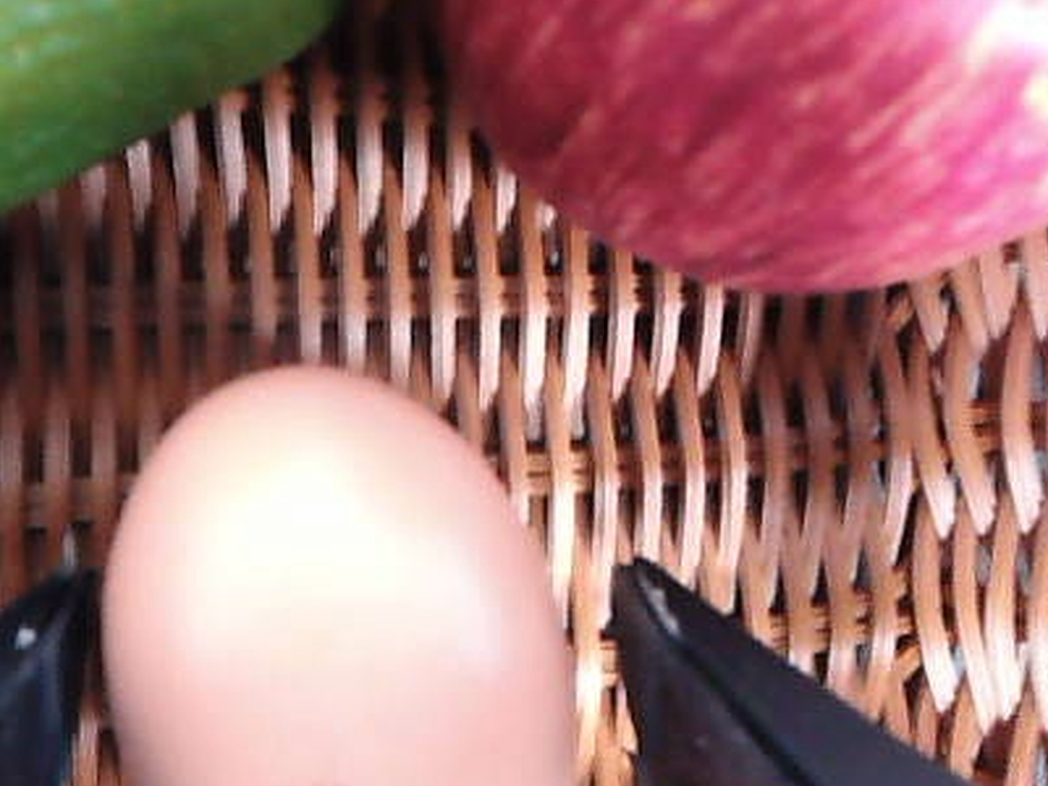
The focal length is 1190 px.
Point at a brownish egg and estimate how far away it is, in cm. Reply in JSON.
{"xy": [341, 666], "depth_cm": 10.2}
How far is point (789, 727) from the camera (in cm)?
9.0
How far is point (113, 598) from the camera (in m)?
0.112
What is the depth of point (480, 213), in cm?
13.9
